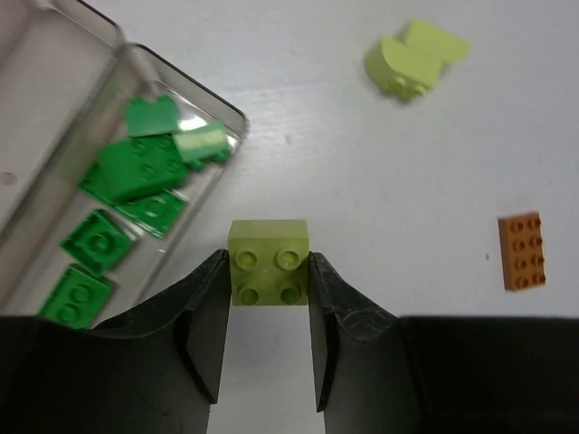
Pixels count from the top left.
[request] Which one is deeper in the image, the spot at (395, 140) or the spot at (64, 237)?
[reply] the spot at (395, 140)
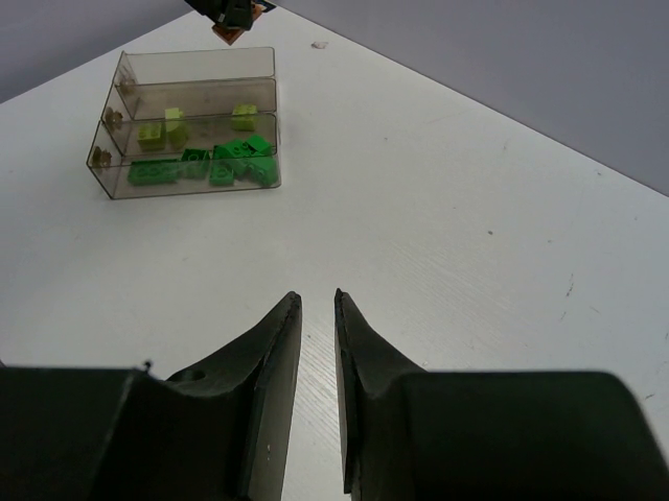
[request] Which one is deeper in the image, the spot at (26, 467) or the spot at (465, 205)?
[reply] the spot at (465, 205)
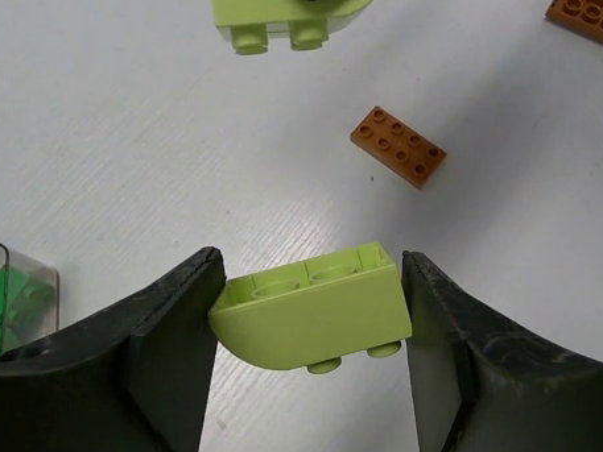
[request] Which one is deeper in the image, the spot at (425, 160) or the spot at (296, 11)?
[reply] the spot at (425, 160)
